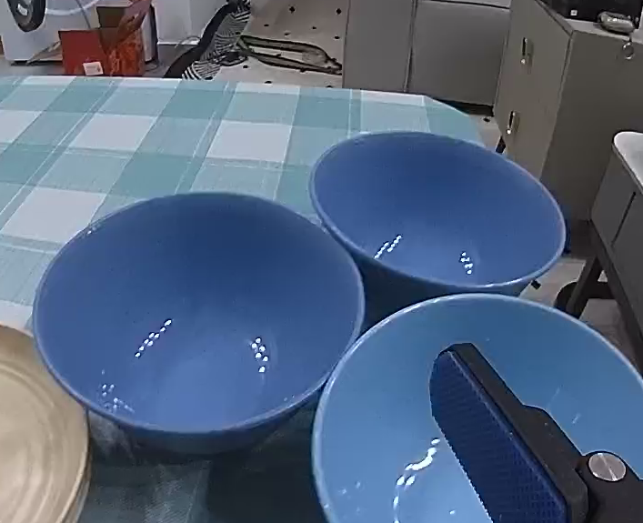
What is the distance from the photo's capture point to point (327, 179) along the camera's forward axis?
1.205 ft

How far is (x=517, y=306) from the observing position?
10.96 inches

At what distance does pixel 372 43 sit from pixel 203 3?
725 millimetres

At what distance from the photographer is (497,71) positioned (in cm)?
144.4

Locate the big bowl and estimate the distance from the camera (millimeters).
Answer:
(197, 319), 339 millimeters

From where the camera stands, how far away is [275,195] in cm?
48.3

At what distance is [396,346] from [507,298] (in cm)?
6.5

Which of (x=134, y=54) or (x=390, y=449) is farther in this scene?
(x=134, y=54)

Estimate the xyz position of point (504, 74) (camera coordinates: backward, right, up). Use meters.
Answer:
(-1.241, 0.455, 0.429)

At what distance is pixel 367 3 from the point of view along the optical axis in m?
1.371

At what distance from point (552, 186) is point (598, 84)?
22.2 centimetres

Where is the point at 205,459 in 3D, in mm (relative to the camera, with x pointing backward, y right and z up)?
(-294, -60, -112)

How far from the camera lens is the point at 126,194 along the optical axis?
472 mm

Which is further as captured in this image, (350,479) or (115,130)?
(115,130)

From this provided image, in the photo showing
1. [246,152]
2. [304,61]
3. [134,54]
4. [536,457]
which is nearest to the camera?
[536,457]

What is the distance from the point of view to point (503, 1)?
1.370 metres

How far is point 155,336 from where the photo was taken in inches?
12.87

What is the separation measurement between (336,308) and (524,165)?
3.046 feet
